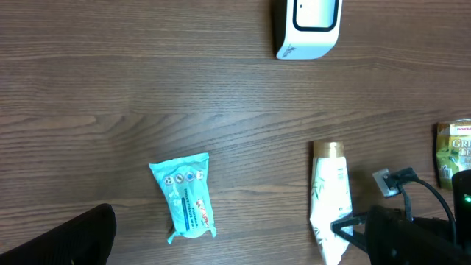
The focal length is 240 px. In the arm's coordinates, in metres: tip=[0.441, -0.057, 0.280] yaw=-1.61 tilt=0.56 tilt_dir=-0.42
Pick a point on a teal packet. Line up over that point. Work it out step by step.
Teal packet: pixel (180, 173)
Going straight down, the gripper lands at: (195, 166)
Error right in the image: about -0.021 m
Error up in the image: about -0.011 m
Image right, in the arm's axes = (cos(yaw), sin(yaw)) = (cos(-1.61), sin(-1.61)) = (-0.039, -0.999)
Image up, in the arm's axes = (-sin(yaw), cos(yaw)) = (0.999, -0.039)
Move = error right * image right + error up * image up = -0.021 * (-0.039, -0.999) + (-0.011) * (0.999, -0.039) = (-0.010, 0.021) m
New position = tip + move = (0.441, -0.057) + (-0.010, 0.021) = (0.431, -0.036) m
Length of the move = sqrt((-0.010)^2 + 0.021^2) = 0.023 m
Lined up to begin with (within 0.02 m)? 0.023 >= 0.02, so no
